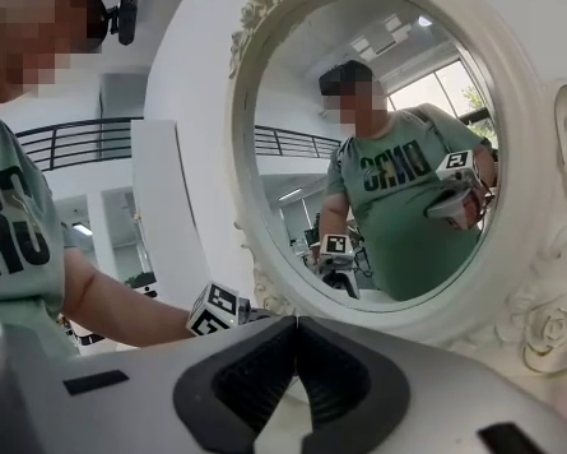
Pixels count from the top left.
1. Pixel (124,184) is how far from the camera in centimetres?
261.1 cm.
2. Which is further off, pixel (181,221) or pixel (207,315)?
Pixel (181,221).
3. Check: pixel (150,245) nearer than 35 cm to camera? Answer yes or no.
No.
